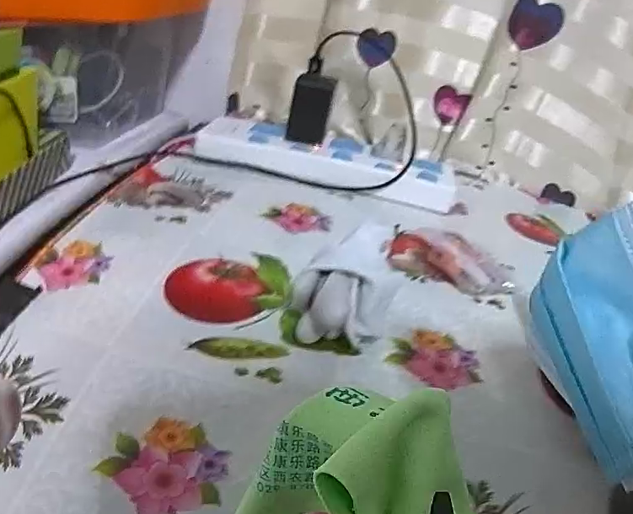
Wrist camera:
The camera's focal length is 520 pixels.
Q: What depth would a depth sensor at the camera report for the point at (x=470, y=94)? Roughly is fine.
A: I'd say 52 cm.
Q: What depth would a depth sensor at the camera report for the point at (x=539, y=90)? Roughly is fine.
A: I'd say 48 cm.
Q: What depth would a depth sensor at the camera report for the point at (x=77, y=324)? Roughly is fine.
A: I'd say 25 cm.
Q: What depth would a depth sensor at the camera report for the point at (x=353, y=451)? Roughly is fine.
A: I'd say 10 cm.
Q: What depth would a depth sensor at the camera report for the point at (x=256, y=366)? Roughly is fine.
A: I'd say 25 cm.
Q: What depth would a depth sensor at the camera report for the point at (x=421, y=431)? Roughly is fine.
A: I'd say 11 cm.
